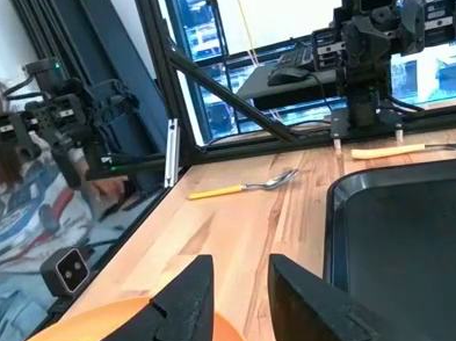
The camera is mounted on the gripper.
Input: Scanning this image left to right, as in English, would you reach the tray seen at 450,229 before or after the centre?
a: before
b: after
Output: b
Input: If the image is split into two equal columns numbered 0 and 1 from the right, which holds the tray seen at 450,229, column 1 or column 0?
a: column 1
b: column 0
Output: b
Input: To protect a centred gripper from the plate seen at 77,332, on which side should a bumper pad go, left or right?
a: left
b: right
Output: a
